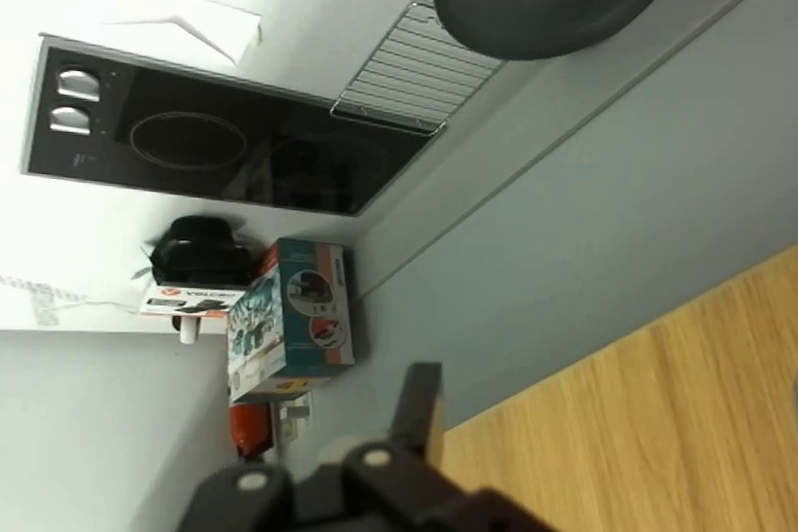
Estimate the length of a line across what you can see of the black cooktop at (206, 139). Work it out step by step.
True size: about 49.3 cm
Edges: (35, 104), (392, 178)
Size in pixels = sqrt((392 - 35)^2 + (178 - 104)^2) = 365 px
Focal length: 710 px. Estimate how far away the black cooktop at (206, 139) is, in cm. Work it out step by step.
Depth = focal length * true size / size in pixels = 710 * 49.3 / 365 = 95.9 cm
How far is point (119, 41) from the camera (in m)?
0.776
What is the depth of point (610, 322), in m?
0.846
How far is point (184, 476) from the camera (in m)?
1.621
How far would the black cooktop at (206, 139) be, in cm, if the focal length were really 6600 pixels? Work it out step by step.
Depth = focal length * true size / size in pixels = 6600 * 49.3 / 365 = 891.5 cm
